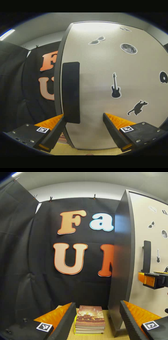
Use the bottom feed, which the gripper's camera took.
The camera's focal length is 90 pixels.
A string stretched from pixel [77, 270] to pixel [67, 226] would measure 18.5 in.
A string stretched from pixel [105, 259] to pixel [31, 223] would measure 35.1 in.
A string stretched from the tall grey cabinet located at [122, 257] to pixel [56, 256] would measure 22.8 in.
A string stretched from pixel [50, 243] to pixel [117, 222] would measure 24.0 in.
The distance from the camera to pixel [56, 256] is 31.5 in.
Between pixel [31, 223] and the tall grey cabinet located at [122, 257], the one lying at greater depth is pixel [31, 223].
